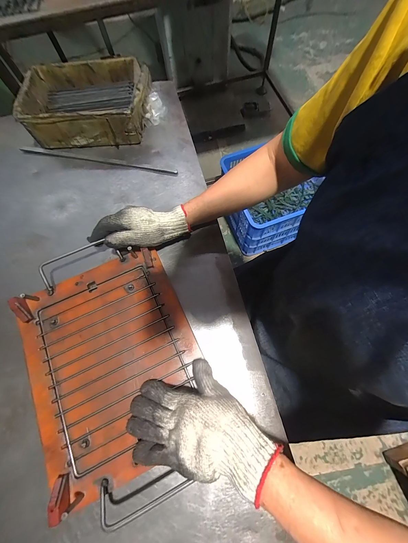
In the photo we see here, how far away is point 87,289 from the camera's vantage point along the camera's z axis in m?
0.369

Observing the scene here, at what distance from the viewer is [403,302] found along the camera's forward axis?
0.174m

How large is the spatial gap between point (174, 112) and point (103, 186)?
0.857 feet

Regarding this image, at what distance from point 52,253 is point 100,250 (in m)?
0.094

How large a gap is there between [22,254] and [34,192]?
0.456ft

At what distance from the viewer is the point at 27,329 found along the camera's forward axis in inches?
13.57

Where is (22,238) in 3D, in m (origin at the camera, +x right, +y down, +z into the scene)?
(-0.352, -0.064, 0.419)

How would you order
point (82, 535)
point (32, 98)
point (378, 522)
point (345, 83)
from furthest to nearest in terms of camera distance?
point (32, 98) > point (82, 535) > point (345, 83) > point (378, 522)

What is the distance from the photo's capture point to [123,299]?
362 mm

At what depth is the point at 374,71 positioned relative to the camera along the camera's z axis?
0.187 m

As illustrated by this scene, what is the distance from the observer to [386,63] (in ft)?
0.587

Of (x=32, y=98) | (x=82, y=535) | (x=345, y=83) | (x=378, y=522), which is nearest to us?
(x=378, y=522)

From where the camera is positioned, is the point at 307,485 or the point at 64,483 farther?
the point at 64,483

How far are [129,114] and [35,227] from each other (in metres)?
0.288

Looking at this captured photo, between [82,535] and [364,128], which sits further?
[82,535]

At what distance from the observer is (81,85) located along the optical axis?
1.691ft

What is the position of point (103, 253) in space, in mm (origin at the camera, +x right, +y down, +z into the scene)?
(-188, -33, 404)

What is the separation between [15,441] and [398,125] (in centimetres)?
56.8

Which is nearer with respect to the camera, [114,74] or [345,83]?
[345,83]

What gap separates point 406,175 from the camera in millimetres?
165

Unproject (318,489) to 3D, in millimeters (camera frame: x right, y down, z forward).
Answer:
(105, 201, 200)

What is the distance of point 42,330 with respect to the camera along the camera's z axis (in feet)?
1.137

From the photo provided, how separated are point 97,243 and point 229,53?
1629 millimetres
